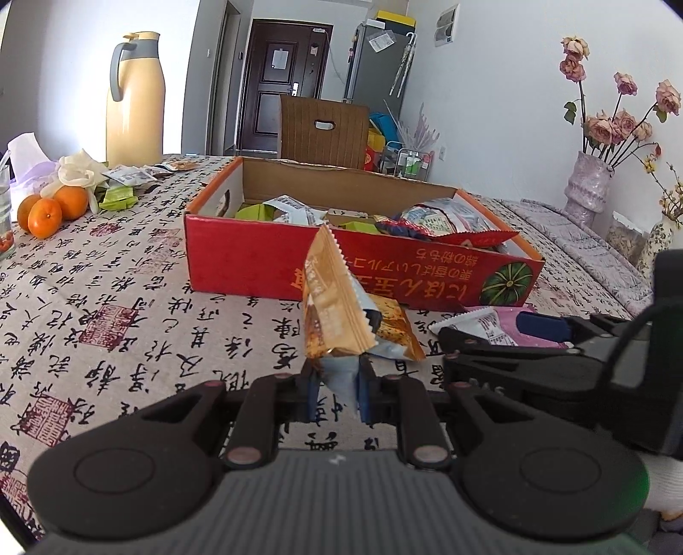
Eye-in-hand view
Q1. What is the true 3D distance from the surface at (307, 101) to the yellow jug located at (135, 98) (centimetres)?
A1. 81.3

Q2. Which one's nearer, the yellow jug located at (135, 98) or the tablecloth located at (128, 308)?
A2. tablecloth

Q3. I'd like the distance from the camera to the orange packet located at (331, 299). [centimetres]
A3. 11.6

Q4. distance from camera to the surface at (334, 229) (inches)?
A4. 8.9

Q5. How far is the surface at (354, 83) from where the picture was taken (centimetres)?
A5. 263.5

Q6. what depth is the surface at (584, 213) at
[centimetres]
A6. 68.1

